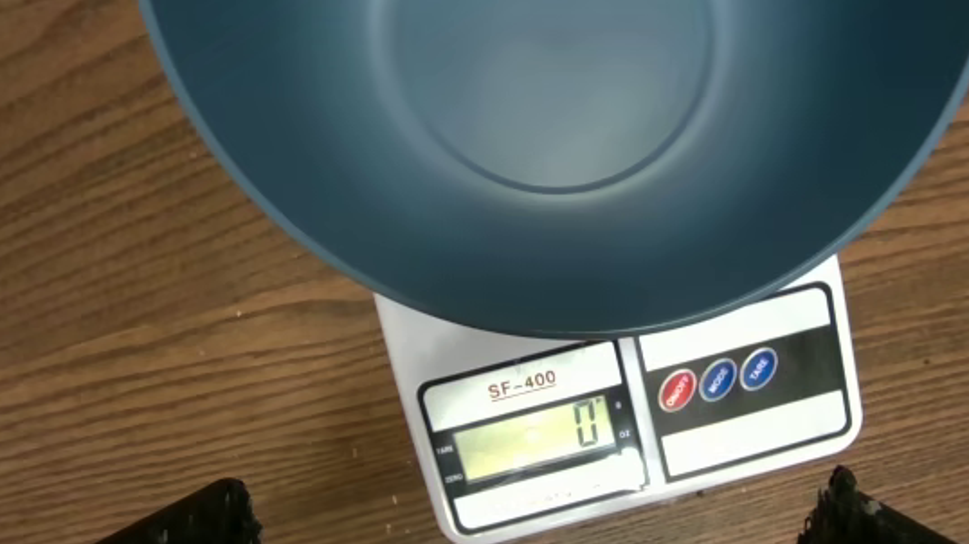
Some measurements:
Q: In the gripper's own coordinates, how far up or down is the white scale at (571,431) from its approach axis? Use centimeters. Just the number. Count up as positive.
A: -5.2
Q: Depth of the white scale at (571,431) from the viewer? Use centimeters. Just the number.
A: 19.7
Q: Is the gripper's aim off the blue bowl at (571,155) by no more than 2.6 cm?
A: No
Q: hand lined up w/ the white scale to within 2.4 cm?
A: No
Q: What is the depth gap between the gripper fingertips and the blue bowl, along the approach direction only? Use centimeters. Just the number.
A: 11.1
